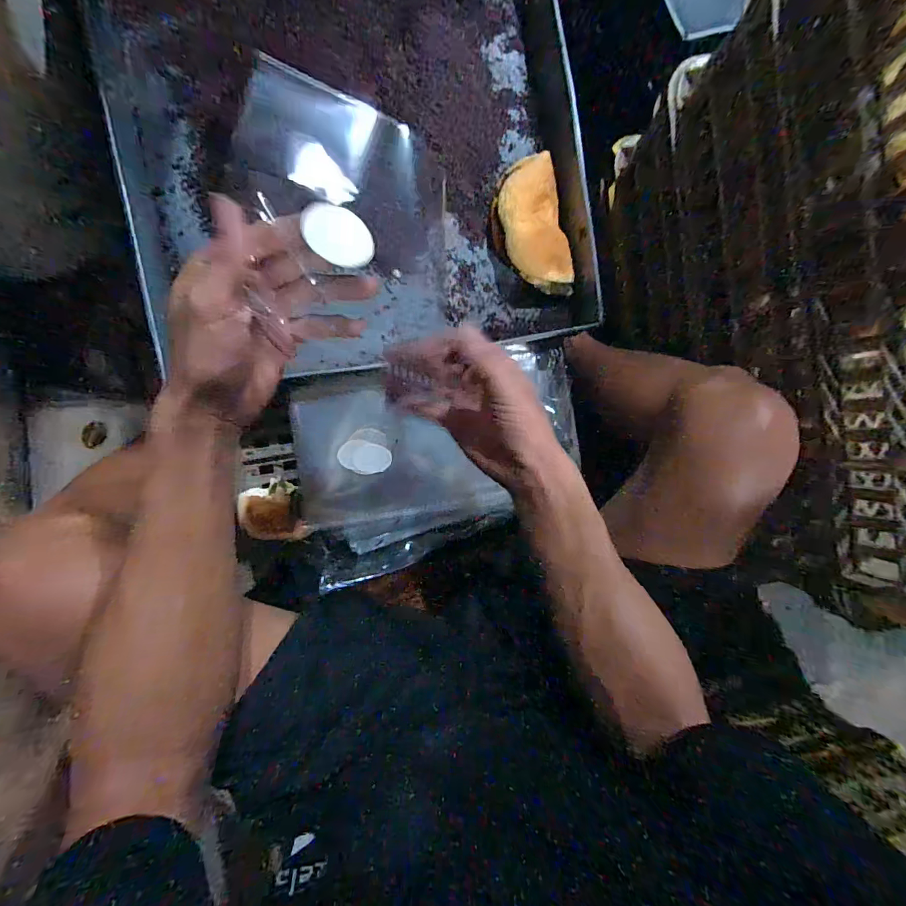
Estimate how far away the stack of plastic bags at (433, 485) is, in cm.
48.4
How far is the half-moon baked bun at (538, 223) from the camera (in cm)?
49.5
